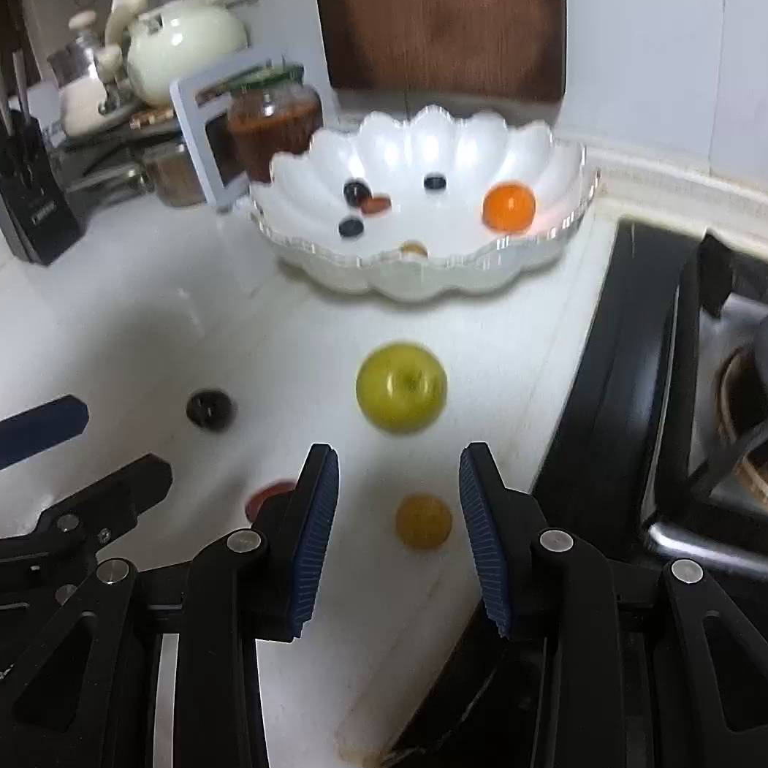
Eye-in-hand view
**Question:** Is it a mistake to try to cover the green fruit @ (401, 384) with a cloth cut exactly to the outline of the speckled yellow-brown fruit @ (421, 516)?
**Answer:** yes

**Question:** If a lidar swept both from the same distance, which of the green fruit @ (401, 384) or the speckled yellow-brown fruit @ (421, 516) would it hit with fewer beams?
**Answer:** the speckled yellow-brown fruit

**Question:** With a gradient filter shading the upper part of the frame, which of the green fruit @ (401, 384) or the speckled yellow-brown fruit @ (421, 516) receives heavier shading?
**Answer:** the green fruit

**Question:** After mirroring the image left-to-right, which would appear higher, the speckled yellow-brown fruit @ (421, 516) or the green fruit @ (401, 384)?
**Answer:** the green fruit

